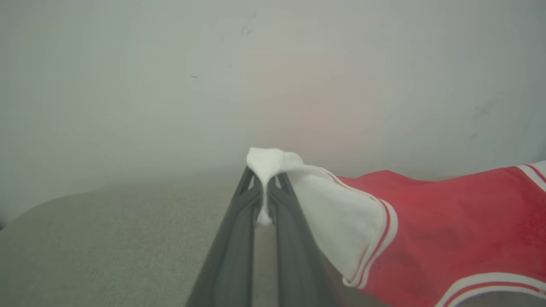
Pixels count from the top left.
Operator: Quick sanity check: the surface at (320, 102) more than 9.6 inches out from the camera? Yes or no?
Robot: yes
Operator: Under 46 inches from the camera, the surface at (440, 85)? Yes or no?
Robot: yes
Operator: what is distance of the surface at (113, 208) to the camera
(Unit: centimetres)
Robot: ~31.8 centimetres
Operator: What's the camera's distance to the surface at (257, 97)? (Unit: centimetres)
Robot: ~49.4 centimetres
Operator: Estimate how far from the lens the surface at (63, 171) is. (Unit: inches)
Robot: ~21.7 inches
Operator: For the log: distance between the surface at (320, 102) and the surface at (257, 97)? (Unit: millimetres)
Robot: ~157 millimetres
